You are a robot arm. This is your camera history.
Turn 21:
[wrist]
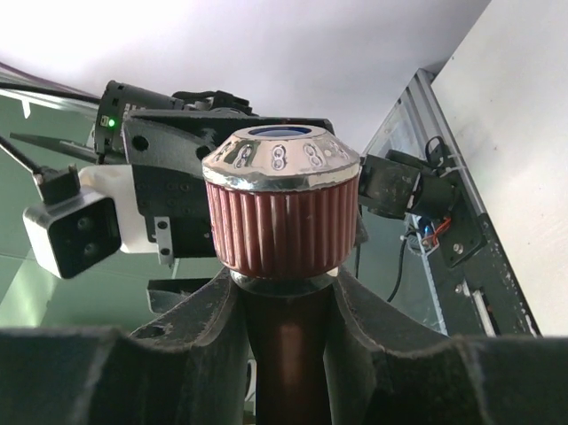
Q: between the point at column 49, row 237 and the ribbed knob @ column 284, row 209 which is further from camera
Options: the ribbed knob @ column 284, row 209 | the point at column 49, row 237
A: the point at column 49, row 237
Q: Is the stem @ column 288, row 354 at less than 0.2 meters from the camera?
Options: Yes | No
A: Yes
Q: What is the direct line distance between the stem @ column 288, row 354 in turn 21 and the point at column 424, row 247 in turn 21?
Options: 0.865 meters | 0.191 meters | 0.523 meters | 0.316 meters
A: 0.523 meters
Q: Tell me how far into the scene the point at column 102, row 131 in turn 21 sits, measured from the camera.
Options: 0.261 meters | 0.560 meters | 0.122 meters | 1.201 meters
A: 0.261 meters
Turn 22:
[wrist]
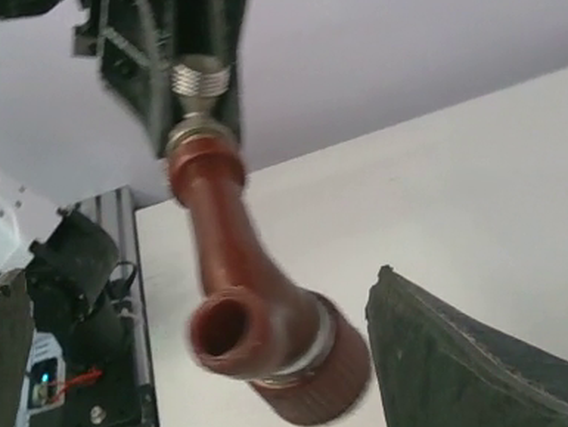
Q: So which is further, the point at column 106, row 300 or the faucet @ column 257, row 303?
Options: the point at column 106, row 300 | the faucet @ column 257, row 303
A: the point at column 106, row 300
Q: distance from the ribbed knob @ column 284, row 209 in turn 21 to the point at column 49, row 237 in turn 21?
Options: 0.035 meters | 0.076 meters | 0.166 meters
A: 0.166 meters
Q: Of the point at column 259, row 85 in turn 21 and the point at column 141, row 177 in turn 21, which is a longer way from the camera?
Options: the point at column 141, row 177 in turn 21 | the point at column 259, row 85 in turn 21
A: the point at column 259, row 85 in turn 21
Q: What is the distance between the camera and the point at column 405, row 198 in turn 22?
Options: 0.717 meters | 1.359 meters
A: 0.717 meters
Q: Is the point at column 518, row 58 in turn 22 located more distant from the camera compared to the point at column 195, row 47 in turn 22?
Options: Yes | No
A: Yes
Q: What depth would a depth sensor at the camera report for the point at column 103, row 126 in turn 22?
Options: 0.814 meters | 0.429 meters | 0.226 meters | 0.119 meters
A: 0.814 meters
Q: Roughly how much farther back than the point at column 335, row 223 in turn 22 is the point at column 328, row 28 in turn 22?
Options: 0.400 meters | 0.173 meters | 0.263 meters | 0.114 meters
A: 0.114 meters
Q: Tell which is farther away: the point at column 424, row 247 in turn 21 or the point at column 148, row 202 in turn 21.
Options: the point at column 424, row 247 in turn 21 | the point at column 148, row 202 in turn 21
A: the point at column 424, row 247 in turn 21
